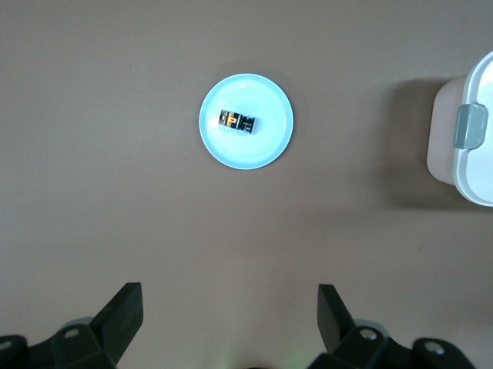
[request] To get to the orange switch, must the white lidded box at (471, 165) move right or left in the picture?
[reply] Left
[request] How should the small blue plate at (258, 149) be displaced, using the camera's left/right, up/down and forward/back directions, so that it sits where the orange switch at (237, 121) is?
[reply] Left: 4.1 centimetres / up: 4.8 centimetres / back: 3.7 centimetres
